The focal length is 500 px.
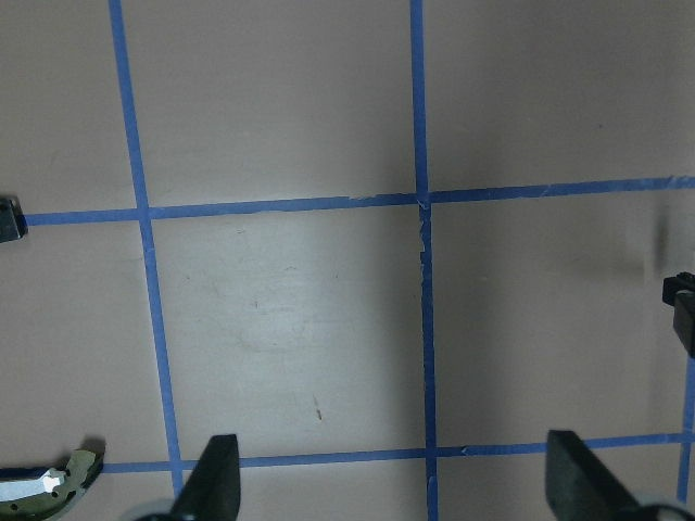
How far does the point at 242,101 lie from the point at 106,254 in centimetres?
17.8

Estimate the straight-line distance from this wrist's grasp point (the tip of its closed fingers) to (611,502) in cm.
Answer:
6.8

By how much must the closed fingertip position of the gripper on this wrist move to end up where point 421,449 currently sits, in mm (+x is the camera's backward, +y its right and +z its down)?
(-314, 55, 119)

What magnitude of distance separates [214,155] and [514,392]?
1.115 ft

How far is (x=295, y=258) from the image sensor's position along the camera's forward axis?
43.9cm

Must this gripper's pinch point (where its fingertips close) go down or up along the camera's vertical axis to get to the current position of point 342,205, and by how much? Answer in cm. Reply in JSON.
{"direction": "up", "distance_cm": 10.6}

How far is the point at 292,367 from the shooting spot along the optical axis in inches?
18.06

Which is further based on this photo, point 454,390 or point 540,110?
point 454,390

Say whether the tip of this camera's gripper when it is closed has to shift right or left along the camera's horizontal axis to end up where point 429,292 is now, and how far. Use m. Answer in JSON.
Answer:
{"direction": "right", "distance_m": 0.057}

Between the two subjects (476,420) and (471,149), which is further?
(476,420)

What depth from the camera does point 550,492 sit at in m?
0.14

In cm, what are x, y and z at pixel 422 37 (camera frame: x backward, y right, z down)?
(-40.5, 5.8, -18.1)

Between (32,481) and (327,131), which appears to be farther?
(32,481)

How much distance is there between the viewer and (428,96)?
1.357 ft

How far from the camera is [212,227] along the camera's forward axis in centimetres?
43.4

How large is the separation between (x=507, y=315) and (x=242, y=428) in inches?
10.42

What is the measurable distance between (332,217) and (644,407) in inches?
13.30

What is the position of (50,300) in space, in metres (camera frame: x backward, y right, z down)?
(-0.446, -0.266, 0.033)

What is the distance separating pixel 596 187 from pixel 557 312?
11.3cm

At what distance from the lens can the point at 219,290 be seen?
0.45 meters

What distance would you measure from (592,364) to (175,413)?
0.39m

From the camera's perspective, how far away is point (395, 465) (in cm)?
47.7

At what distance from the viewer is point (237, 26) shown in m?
0.40

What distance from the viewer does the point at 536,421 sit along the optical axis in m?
0.47

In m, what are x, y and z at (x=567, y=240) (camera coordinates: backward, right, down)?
(-0.436, 0.188, -0.019)
